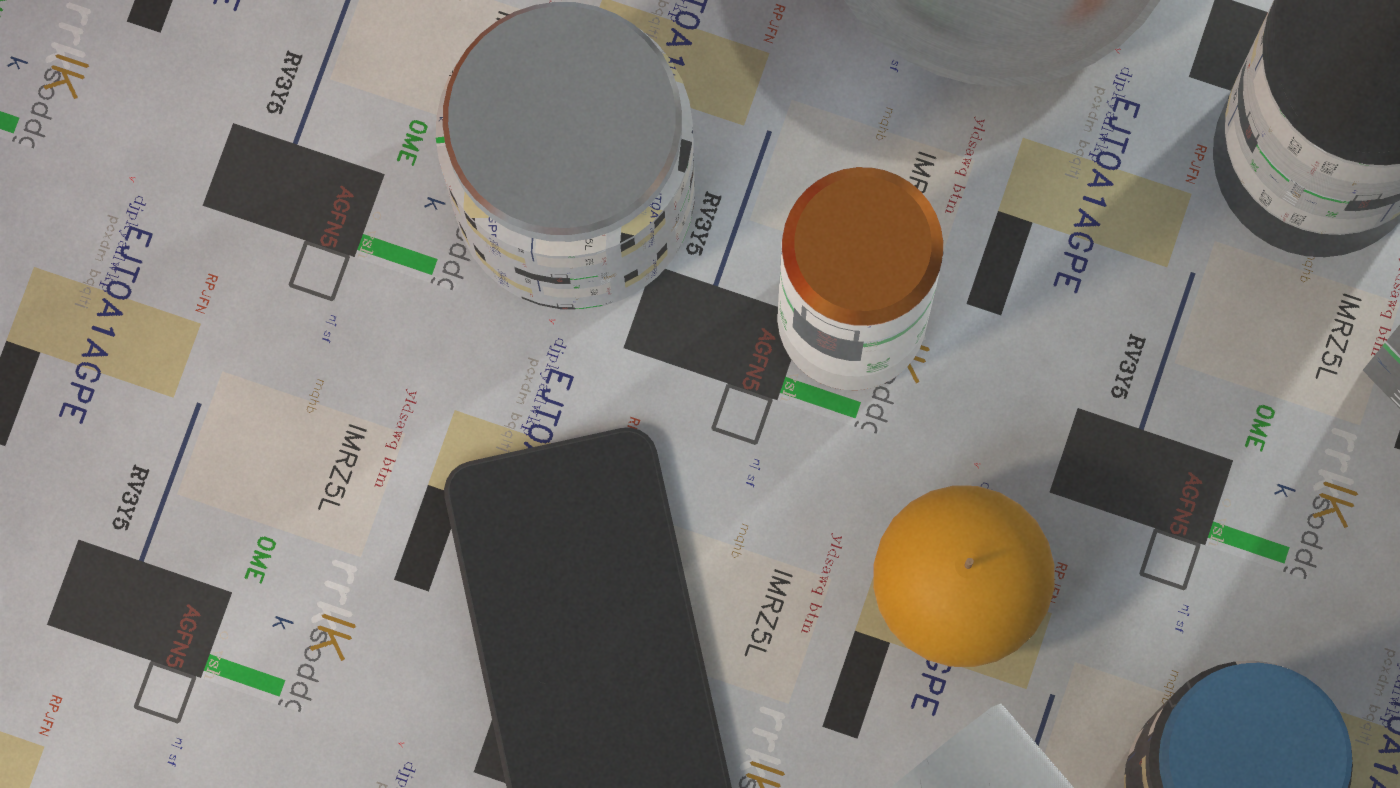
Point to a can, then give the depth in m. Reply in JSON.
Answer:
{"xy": [858, 277], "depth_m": 1.444}

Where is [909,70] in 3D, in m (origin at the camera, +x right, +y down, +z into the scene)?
(0.075, -0.117, 1.593)

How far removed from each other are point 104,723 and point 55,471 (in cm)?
9.2

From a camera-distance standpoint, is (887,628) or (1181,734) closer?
(1181,734)

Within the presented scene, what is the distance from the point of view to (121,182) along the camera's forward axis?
158.8 cm

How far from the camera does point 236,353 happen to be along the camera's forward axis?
1.577 meters

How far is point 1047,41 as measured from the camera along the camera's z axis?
62.34 inches

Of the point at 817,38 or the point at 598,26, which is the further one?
the point at 817,38

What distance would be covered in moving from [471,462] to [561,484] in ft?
0.108

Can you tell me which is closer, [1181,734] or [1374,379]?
[1181,734]

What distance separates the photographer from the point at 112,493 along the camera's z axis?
156.9 centimetres

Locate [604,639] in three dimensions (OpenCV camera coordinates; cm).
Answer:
(-3.4, 8.6, 155.1)

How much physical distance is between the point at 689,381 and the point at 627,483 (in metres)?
0.045

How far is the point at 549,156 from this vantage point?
4.803 feet

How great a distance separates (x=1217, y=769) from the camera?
1.431 metres

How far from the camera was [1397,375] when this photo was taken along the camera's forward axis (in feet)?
5.046

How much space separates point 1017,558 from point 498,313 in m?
0.211

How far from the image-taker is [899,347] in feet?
4.948
